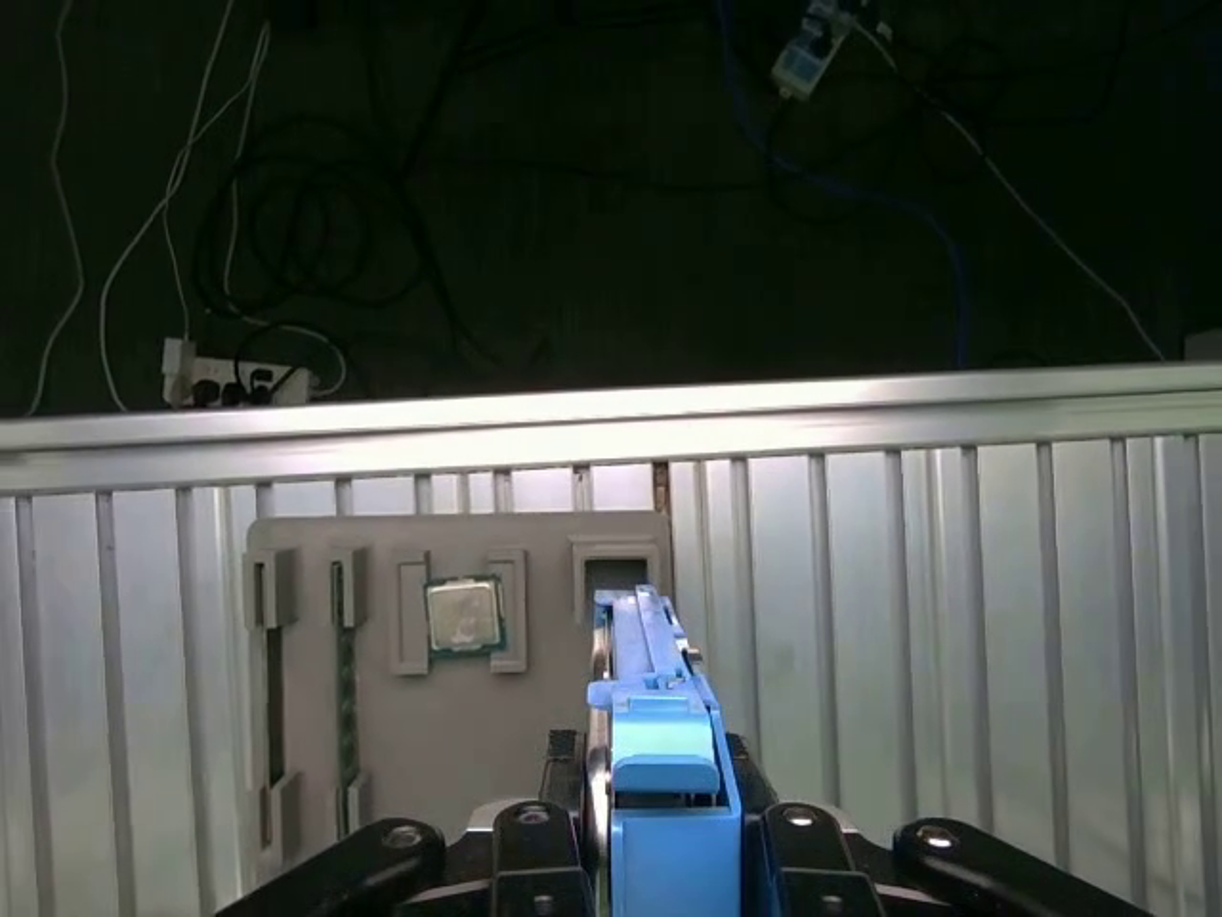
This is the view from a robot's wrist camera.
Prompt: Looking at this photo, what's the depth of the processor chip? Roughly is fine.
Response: About 358 mm.

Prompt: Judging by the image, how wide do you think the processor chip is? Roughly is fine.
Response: About 35 mm.

